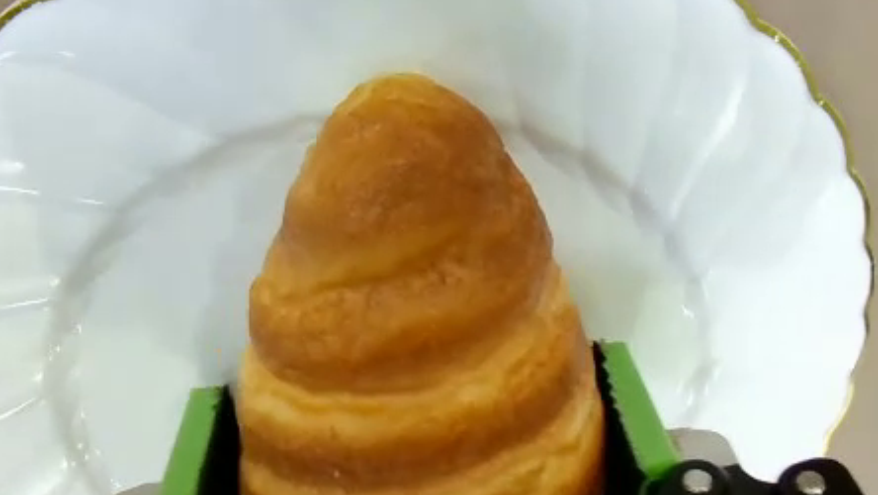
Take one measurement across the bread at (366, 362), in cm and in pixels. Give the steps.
True size ≈ 5.7 cm
Edges: (244, 362), (592, 362)
Size in pixels = 592 - 244 = 348 px
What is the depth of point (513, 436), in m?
0.103
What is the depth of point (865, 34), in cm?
11.7
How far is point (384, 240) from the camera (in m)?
0.098
